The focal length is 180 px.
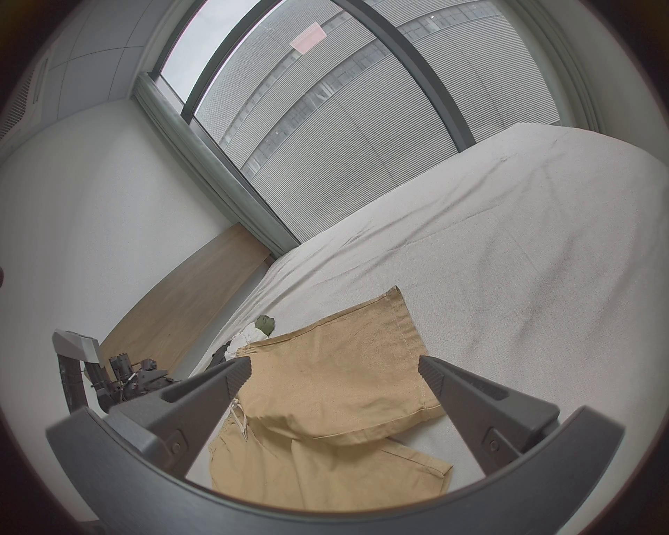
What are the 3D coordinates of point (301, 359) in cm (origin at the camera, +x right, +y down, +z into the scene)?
(-6.9, 19.6, 35.7)

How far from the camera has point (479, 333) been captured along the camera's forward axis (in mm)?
173

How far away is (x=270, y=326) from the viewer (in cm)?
56.3

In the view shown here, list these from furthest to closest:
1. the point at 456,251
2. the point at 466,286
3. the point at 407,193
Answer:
the point at 407,193
the point at 456,251
the point at 466,286

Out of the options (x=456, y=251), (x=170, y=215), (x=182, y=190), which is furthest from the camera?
(x=182, y=190)

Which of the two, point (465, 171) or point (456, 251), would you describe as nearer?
point (456, 251)

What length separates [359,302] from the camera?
0.385 m

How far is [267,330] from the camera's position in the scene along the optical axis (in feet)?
1.815

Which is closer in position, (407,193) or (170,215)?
(407,193)

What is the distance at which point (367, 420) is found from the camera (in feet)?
0.521

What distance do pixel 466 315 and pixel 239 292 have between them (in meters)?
1.385

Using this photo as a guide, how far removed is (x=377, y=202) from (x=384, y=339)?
812 mm

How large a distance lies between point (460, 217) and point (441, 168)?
52.4 cm

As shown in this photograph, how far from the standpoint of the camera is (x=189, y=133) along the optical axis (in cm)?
96.8

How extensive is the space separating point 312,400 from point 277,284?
74.1 centimetres

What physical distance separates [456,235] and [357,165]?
3.214 ft

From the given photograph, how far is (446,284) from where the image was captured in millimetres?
264

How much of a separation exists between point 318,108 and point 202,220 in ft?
3.907

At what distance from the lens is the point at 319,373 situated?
0.293 meters

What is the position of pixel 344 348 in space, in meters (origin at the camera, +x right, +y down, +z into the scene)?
(0.019, 0.144, 0.308)

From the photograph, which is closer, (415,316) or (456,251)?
(415,316)

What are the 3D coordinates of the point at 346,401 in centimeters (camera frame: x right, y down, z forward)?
(1.5, 16.6, 19.3)

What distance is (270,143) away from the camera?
3.703 ft
